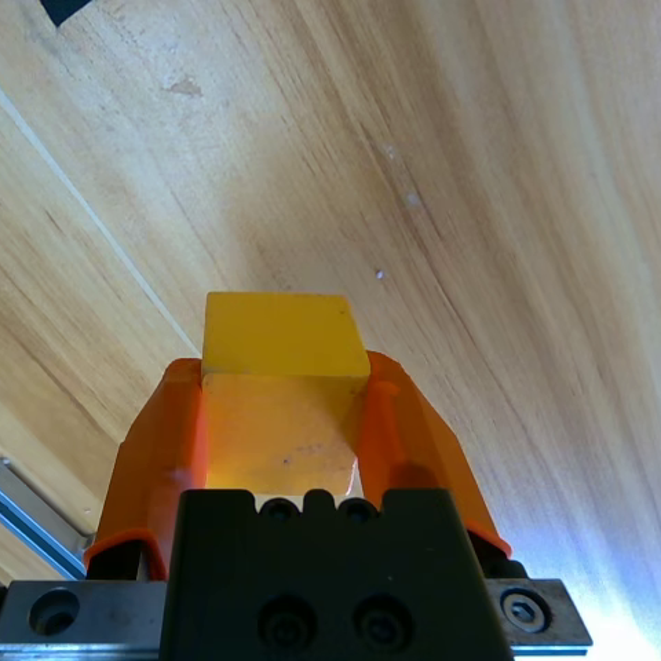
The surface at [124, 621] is 144 mm above the work surface.
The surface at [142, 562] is 132 mm above the work surface.
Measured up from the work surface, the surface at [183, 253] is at 0 mm.
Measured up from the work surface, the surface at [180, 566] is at 142 mm.
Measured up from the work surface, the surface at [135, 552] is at 131 mm.
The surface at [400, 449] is 109 mm above the work surface.
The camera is 189 mm above the work surface.
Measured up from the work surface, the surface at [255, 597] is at 147 mm.
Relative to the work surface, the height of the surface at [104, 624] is 145 mm.
